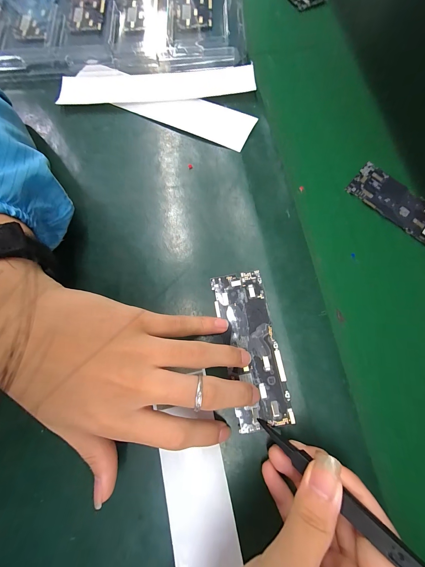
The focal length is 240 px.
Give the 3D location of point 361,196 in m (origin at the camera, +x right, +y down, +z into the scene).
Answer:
(0.152, -0.089, 0.239)

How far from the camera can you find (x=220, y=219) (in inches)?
9.14

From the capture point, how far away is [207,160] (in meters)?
0.247

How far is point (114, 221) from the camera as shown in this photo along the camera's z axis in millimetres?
233

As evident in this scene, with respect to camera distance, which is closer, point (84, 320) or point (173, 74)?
point (84, 320)

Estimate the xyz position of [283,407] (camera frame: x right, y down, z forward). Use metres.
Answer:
(0.055, 0.098, 0.185)

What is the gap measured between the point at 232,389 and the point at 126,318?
8.6 centimetres

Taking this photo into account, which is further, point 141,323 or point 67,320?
point 141,323

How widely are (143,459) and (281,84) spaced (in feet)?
1.383

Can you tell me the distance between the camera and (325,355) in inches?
7.68

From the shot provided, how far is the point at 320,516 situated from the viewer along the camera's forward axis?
129 millimetres

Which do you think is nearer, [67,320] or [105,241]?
[67,320]

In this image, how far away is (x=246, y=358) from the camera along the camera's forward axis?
0.618ft

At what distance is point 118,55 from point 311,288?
330mm

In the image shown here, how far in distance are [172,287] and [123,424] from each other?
109 mm

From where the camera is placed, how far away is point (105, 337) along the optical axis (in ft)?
0.472

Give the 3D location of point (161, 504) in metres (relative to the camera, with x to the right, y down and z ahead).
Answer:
(-0.037, 0.161, 0.173)

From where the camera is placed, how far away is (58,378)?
0.134 meters

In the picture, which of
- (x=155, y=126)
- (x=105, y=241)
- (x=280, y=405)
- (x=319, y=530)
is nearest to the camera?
(x=319, y=530)

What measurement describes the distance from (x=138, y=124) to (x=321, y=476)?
345 millimetres

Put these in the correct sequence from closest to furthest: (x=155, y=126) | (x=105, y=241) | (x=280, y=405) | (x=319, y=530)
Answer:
(x=319, y=530)
(x=280, y=405)
(x=105, y=241)
(x=155, y=126)

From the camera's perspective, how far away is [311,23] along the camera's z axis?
0.984 feet

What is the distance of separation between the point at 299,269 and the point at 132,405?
16.7 cm
